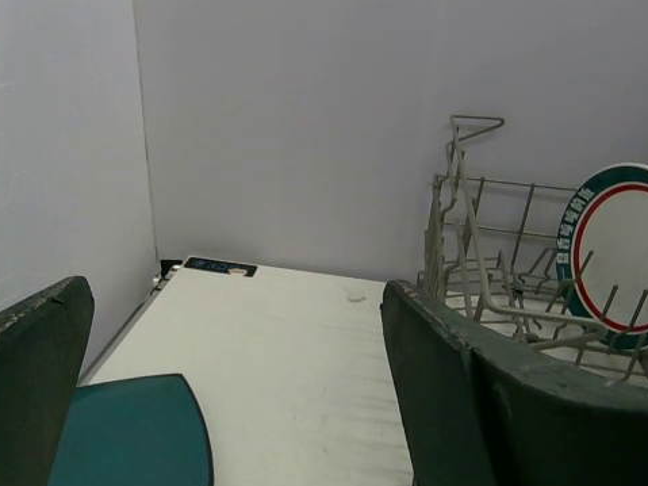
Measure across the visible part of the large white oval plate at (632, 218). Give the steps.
Actual span: about 19.7 cm
Edge pixels: (626, 164), (626, 349)
Span in pixels = 349 - 164 = 185 px
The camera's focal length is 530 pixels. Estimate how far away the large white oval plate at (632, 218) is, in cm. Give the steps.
Depth = focal length * actual span / span in pixels = 530 * 19.7 / 185 = 56.4 cm
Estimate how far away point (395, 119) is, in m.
0.68
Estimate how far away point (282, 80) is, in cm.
68.7
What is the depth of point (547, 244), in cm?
69.8
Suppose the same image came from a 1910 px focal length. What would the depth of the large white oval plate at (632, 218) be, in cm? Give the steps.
Depth = focal length * actual span / span in pixels = 1910 * 19.7 / 185 = 203.4 cm
